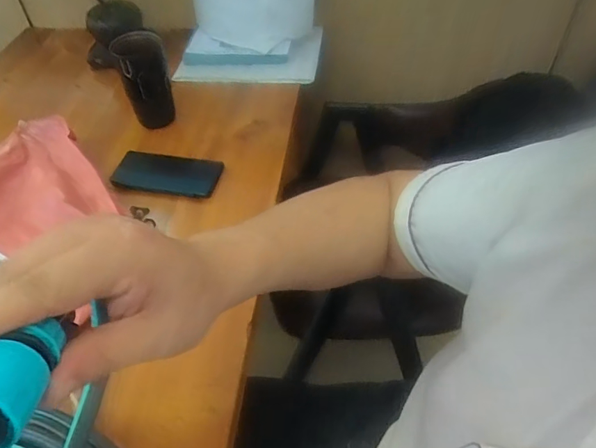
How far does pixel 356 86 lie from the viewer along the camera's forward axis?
5.093 feet

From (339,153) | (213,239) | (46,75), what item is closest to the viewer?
(213,239)

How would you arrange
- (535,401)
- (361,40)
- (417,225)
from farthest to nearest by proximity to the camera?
1. (361,40)
2. (417,225)
3. (535,401)

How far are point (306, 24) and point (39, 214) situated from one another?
73.7cm

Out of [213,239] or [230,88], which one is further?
[230,88]

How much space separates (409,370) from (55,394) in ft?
2.859

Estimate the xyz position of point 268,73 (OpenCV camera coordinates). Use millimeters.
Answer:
(-63, -314, 975)

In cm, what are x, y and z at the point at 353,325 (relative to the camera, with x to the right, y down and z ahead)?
(11.3, 20.6, 96.8)

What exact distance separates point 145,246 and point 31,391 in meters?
0.080

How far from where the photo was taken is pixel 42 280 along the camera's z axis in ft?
0.673

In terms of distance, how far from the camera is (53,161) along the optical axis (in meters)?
0.725

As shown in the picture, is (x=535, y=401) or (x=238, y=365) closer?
(x=535, y=401)

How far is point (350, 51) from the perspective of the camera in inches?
54.90

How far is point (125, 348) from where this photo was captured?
229mm

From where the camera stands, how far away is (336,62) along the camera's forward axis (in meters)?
1.415

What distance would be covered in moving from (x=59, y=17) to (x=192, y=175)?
653mm

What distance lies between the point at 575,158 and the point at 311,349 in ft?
2.408

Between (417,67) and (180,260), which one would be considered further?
(417,67)

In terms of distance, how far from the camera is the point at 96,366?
21.8cm

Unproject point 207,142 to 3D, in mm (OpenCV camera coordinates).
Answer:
(-161, -144, 828)

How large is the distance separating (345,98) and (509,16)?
21.07 inches

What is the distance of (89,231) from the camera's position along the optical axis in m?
0.227

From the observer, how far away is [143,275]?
0.761 ft
